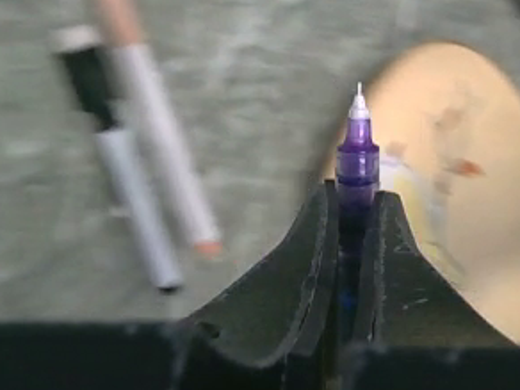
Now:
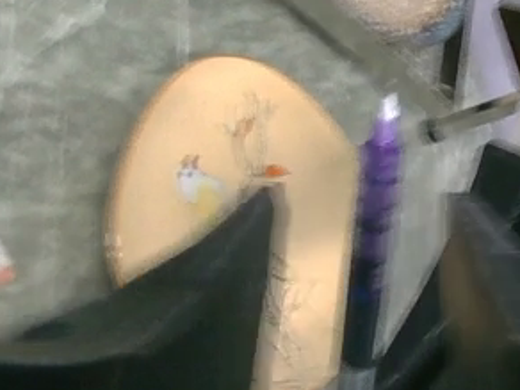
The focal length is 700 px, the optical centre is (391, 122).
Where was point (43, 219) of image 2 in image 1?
[252, 192]
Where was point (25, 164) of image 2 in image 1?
[245, 133]
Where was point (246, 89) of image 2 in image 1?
[459, 79]
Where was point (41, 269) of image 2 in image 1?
[242, 243]
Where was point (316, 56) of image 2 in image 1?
out of view
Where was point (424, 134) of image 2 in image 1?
out of view
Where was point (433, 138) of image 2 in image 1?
out of view
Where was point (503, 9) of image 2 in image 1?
moved
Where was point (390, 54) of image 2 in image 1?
out of view
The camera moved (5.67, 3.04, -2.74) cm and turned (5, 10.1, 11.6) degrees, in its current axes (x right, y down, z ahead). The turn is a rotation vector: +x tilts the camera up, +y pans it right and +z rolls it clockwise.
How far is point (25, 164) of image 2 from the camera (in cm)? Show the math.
In image 1: (245, 133)
Lens distortion: small
With the camera's turn undone = (245, 133) rotated by (-5, -10.1, -11.6) degrees = (121, 240)
Parallax in x = 121 - 25 = 96 px
Pixels from centre = 121 - 391 = -270 px
Depth = (focal length × move right - pixels from centre × move ahead) / parallax = (700 × 5.67 - (-270) × (-2.74)) / 96 = (3969 - 739.8) / 96 = 3229.2 / 96 = 33.6 cm
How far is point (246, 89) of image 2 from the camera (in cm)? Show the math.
In image 1: (459, 79)
Lens distortion: small
With the camera's turn undone = (459, 79) rotated by (-5, -10.1, -11.6) degrees = (332, 140)
Parallax in x = 332 - 246 = 86 px
Pixels from centre = 332 - 391 = -59 px
Depth = (focal length × move right - pixels from centre × move ahead) / parallax = (700 × 5.67 - (-59) × (-2.74)) / 86 = (3969 - 161.66) / 86 = 3807.34 / 86 = 44.3 cm
